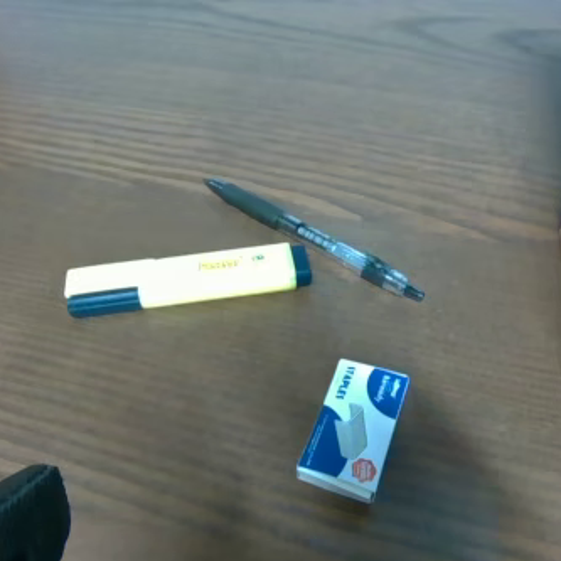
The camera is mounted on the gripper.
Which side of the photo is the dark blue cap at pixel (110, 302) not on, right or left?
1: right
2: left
1
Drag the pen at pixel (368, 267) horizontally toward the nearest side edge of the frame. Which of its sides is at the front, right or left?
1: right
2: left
1
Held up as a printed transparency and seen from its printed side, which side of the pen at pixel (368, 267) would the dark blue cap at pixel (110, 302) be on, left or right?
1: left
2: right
1
